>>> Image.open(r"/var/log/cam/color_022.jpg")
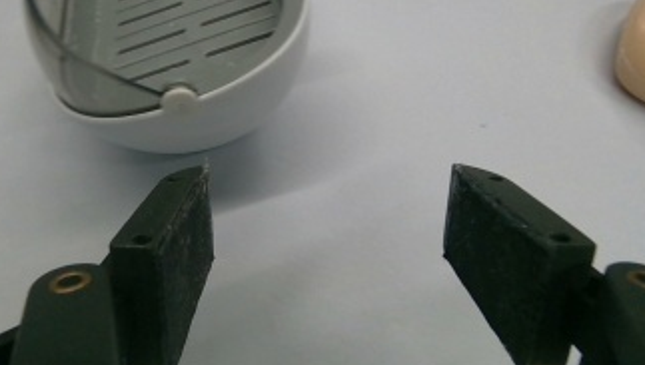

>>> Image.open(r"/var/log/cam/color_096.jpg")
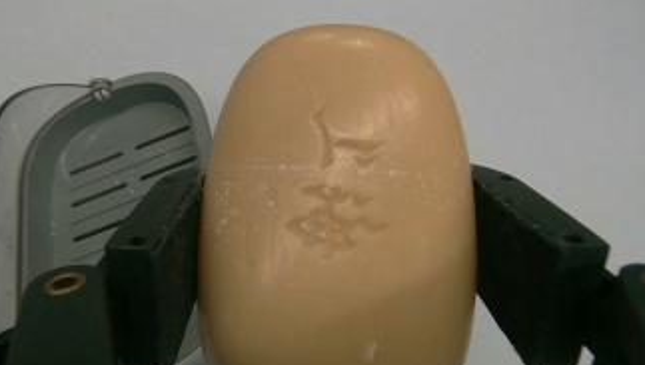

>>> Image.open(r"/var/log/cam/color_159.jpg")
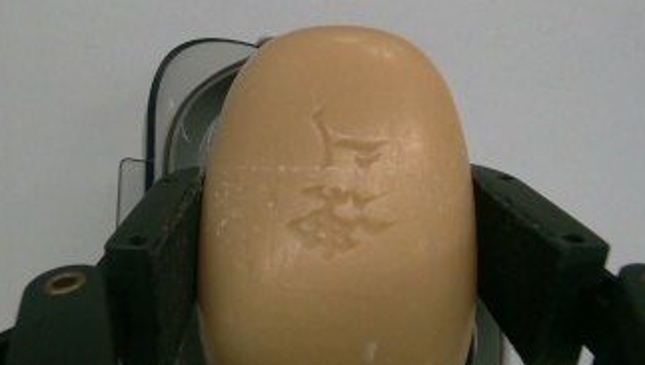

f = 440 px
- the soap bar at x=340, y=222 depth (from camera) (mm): 77
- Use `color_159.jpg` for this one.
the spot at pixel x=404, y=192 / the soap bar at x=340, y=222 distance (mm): 13
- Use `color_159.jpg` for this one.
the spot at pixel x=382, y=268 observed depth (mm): 76
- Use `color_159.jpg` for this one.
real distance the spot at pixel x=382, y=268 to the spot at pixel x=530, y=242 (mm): 25
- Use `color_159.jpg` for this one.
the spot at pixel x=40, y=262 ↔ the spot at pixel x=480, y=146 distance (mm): 183
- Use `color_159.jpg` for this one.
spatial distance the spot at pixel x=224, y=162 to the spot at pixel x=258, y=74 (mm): 20
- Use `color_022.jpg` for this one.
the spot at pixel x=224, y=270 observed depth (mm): 138
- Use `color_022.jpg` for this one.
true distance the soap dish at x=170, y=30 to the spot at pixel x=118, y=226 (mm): 69
